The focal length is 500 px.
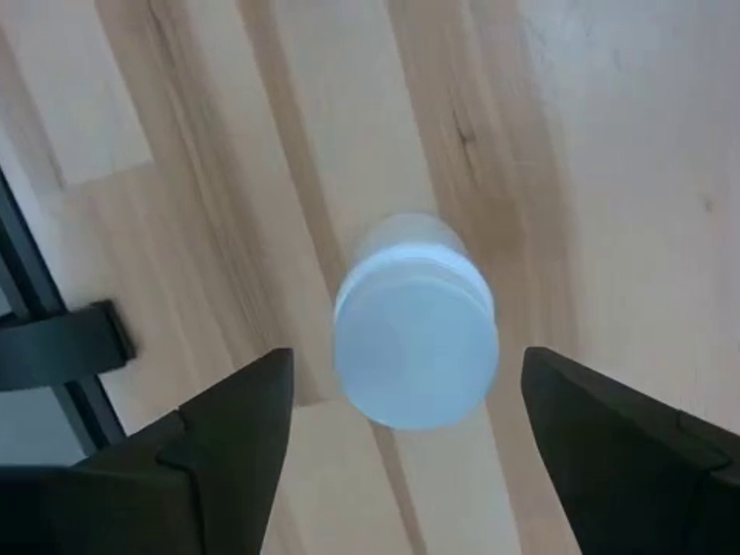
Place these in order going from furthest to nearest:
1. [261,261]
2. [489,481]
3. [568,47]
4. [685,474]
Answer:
[489,481] > [261,261] > [568,47] > [685,474]

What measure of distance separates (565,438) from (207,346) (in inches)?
5.36

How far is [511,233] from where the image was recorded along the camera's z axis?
16.7 cm

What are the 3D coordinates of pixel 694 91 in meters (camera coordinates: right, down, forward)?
(0.098, -0.056, 0.152)

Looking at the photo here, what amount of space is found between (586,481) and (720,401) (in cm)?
13.5

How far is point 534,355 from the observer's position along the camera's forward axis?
0.102m

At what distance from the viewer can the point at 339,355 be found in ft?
0.349

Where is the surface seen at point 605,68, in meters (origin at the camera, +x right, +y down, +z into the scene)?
(0.071, -0.063, 0.151)

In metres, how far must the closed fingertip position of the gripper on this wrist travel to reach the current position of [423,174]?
0.076

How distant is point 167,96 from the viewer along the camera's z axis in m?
0.161

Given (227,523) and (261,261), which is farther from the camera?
(261,261)

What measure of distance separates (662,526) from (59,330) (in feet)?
0.614

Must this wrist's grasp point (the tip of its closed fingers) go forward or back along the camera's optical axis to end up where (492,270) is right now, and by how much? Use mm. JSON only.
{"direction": "forward", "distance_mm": 62}

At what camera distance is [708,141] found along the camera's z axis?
0.509 feet

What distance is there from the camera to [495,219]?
0.166m

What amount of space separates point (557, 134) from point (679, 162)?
0.039 metres

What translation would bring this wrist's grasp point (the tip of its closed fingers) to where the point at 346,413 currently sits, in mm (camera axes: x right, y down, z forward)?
(-18, 33, 81)

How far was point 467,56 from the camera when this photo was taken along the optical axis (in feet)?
0.502

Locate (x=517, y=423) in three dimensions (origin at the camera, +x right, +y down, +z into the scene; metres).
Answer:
(0.055, 0.054, 0.187)

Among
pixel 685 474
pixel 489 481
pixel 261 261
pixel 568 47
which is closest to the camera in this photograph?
pixel 685 474

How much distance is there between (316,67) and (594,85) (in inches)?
3.36

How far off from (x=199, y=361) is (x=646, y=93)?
17.6cm

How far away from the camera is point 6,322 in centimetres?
18.3

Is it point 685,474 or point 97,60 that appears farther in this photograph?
point 97,60

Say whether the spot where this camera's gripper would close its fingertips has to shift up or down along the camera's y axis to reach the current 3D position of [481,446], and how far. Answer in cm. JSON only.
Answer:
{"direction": "down", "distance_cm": 4.5}

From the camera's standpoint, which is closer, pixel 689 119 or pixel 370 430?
pixel 689 119

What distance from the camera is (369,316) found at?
0.105 meters
